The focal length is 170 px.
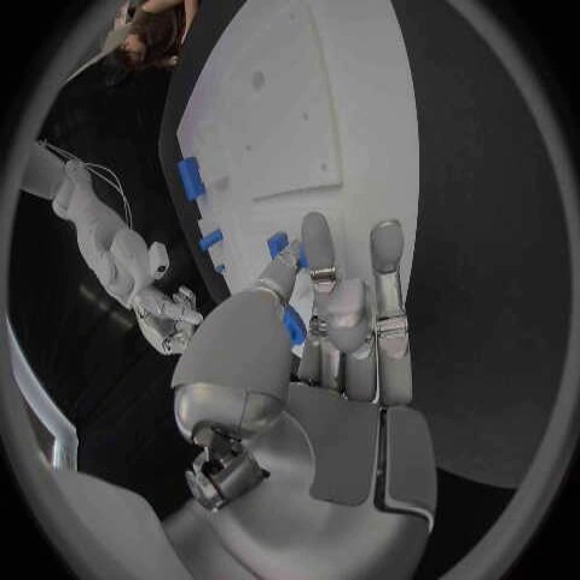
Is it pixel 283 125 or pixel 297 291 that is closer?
pixel 283 125

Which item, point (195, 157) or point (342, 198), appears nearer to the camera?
point (342, 198)

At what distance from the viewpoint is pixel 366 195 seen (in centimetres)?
11.0

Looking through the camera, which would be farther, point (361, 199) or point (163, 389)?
point (163, 389)

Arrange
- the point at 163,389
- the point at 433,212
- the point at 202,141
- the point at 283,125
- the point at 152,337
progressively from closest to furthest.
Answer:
the point at 433,212, the point at 283,125, the point at 202,141, the point at 152,337, the point at 163,389

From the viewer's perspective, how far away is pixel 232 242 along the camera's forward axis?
0.831 feet

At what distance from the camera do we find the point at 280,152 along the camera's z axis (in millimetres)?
126

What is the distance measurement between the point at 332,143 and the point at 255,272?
18.6cm

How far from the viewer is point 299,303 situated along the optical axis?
0.684 feet

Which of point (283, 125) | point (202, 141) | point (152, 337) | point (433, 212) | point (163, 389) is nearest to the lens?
point (433, 212)

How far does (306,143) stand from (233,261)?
0.694ft

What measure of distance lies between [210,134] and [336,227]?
0.19 metres

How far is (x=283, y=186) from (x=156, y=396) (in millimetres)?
1203

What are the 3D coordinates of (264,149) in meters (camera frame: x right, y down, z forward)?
(-0.027, -0.108, 0.134)

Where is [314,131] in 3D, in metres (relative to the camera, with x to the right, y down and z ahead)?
(0.016, -0.095, 0.100)

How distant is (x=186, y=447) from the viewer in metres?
0.54

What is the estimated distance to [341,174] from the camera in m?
0.11

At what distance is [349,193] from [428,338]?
0.434 feet

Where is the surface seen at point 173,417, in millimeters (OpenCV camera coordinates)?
(-644, 549, 647)

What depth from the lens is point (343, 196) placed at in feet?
0.40

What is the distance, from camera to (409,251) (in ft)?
0.36

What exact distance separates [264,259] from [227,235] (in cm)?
8.1

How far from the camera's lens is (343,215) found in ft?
0.42
